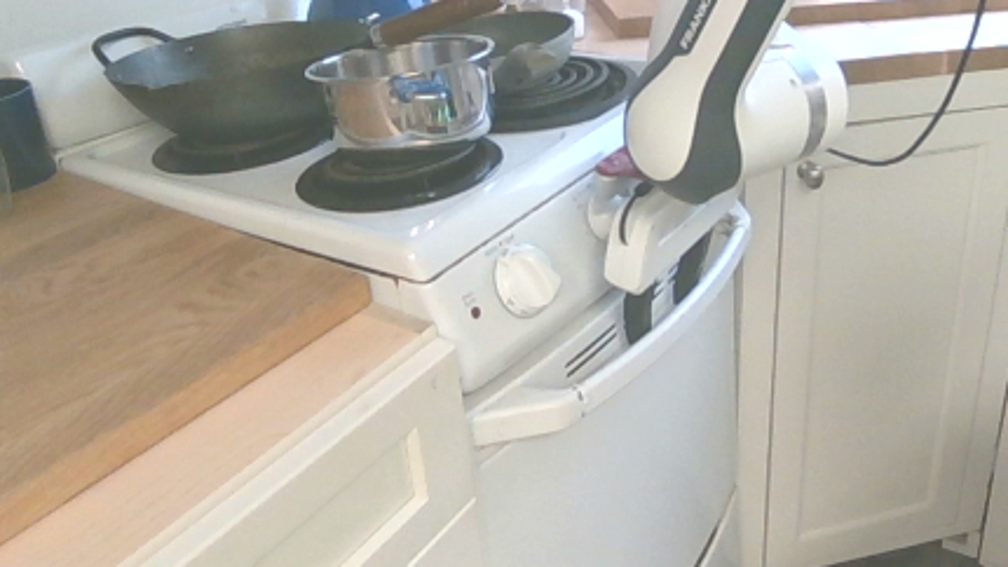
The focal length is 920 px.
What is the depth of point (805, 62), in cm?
67.2
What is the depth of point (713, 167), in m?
0.613
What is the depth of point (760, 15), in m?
0.568
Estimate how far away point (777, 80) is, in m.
0.647
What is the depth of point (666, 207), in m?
0.761
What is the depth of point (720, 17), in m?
0.588
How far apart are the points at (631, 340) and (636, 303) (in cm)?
5.1
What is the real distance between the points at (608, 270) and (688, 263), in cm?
15.4
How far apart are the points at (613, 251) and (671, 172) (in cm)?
14.7
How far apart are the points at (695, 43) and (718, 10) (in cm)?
2.8
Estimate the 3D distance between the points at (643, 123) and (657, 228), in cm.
14.2
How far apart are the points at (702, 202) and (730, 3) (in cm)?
14.4
